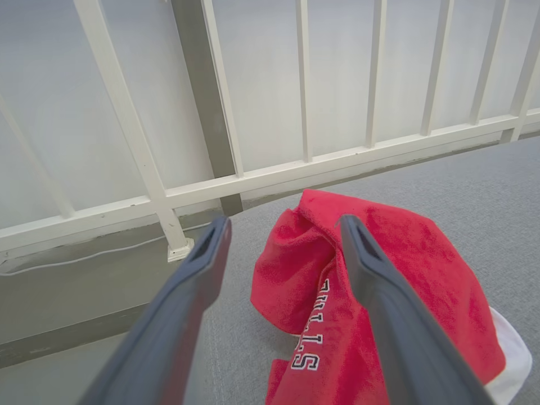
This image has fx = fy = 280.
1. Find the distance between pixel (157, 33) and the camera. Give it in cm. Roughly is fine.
about 70 centimetres
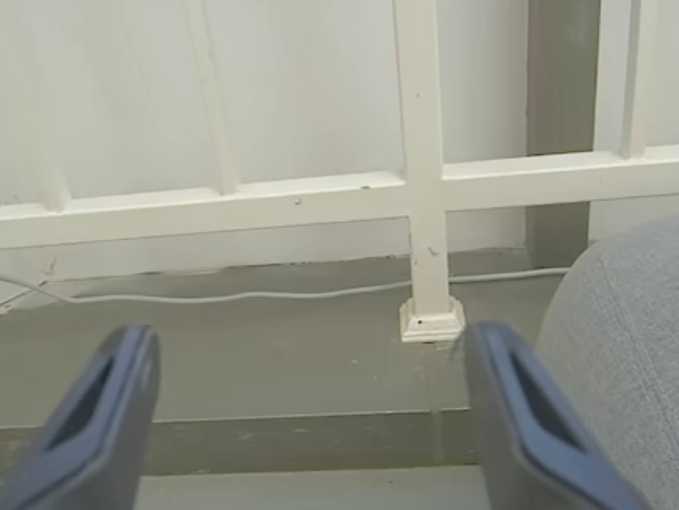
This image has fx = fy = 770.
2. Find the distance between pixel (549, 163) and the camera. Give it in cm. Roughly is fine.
about 78 centimetres
